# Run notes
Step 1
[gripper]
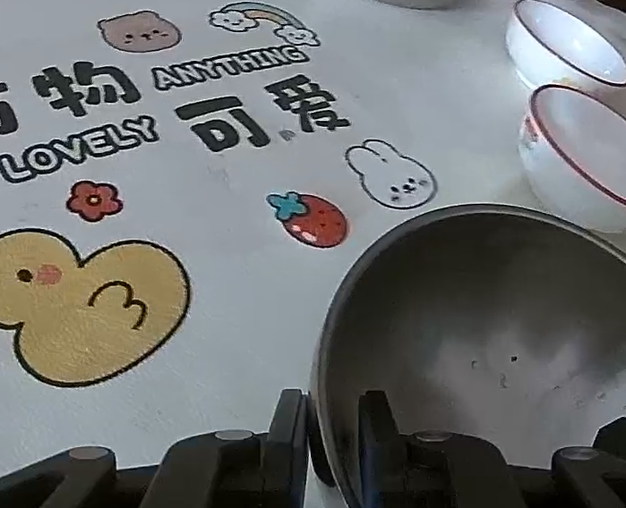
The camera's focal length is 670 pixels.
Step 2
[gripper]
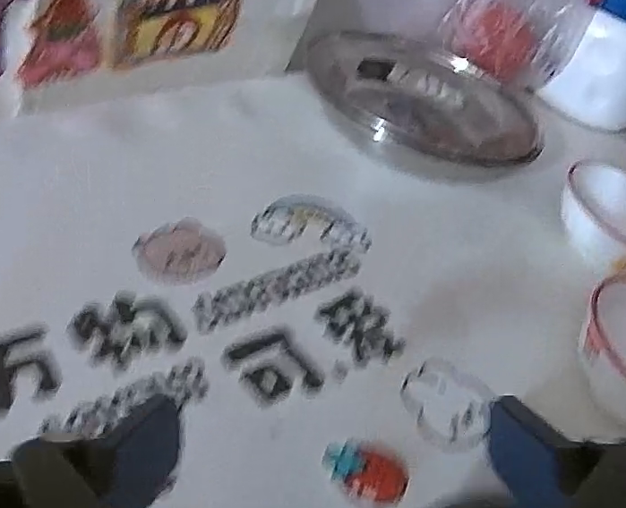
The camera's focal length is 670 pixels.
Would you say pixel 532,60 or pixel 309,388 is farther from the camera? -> Pixel 532,60.
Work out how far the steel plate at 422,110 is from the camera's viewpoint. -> 441 millimetres.
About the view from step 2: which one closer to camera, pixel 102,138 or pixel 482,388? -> Pixel 482,388.
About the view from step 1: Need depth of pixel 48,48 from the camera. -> 264 millimetres.
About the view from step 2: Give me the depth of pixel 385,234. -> 346 millimetres.
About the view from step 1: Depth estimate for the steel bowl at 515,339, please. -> 191 millimetres.
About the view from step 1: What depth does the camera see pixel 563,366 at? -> 189 millimetres.
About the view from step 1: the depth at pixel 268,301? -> 219 millimetres.
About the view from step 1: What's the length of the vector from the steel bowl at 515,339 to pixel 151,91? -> 176 millimetres.
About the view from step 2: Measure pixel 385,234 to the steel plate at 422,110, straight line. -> 134 millimetres.
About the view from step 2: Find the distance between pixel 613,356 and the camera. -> 266 millimetres.
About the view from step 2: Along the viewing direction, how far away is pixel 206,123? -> 376 millimetres.
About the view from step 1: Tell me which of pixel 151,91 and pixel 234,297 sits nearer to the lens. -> Pixel 234,297.
